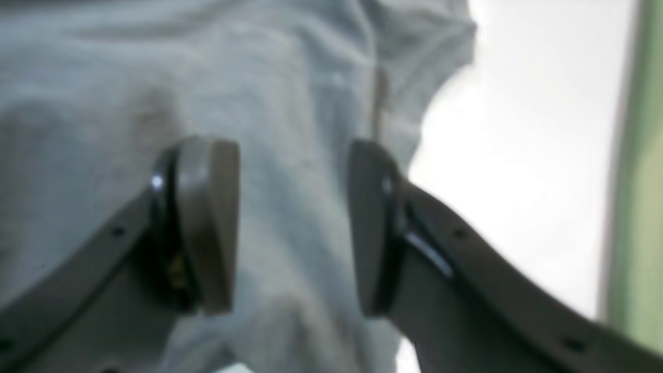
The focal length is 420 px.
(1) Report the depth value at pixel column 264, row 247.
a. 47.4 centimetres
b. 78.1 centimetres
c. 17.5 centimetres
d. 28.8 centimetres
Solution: c.
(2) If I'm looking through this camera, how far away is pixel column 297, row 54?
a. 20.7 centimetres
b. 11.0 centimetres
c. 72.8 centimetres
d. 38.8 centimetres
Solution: a.
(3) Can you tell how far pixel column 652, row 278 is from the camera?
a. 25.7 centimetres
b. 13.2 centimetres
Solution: a.
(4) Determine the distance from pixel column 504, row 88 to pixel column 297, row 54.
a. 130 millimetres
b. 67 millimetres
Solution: a.
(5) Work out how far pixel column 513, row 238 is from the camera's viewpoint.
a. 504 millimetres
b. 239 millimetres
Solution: b.
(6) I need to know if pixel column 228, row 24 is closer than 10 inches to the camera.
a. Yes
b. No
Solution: a.
